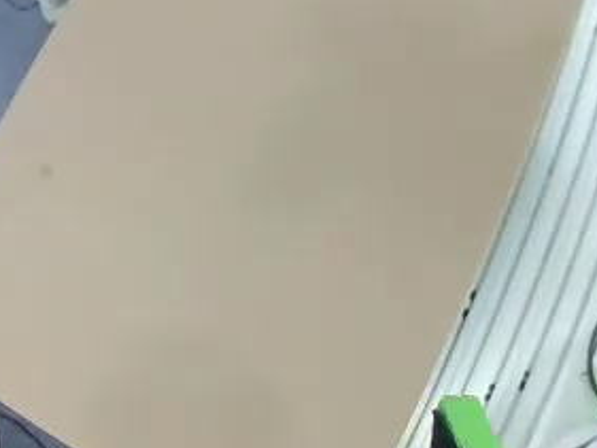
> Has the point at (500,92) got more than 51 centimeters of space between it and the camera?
Yes
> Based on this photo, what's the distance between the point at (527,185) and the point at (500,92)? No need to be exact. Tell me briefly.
Estimated: 15 centimeters.
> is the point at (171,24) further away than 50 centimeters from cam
Yes
